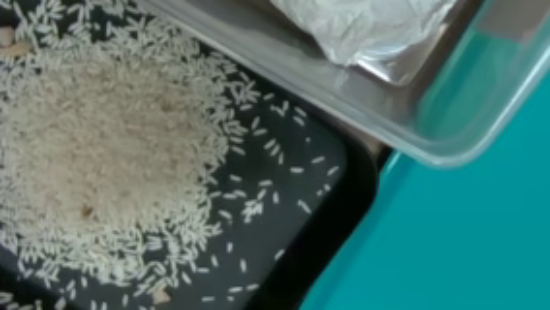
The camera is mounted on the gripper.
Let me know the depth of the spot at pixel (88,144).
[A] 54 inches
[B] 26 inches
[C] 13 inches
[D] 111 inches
C
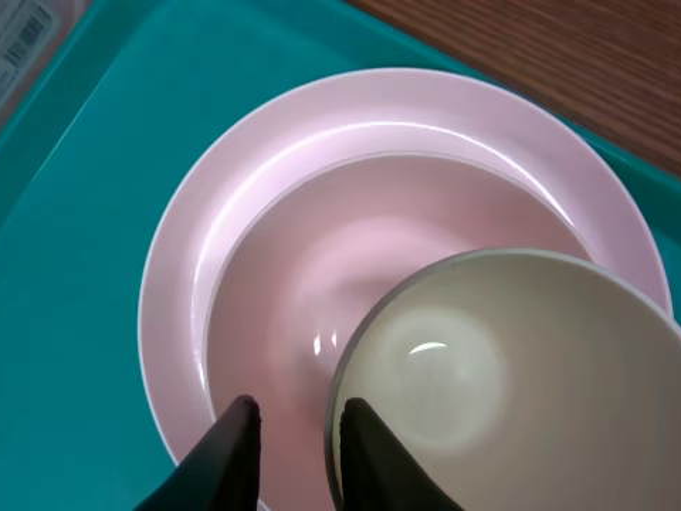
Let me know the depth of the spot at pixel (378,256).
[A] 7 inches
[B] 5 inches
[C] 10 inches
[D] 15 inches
A
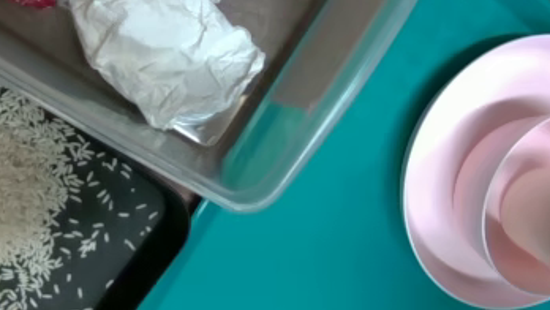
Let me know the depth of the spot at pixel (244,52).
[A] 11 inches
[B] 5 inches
A
